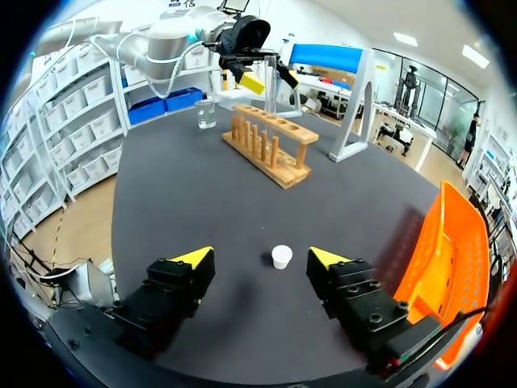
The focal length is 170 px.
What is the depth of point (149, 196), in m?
0.27
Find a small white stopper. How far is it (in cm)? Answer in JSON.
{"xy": [282, 255], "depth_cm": 17.0}
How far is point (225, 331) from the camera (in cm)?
12.5
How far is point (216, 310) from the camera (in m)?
0.14
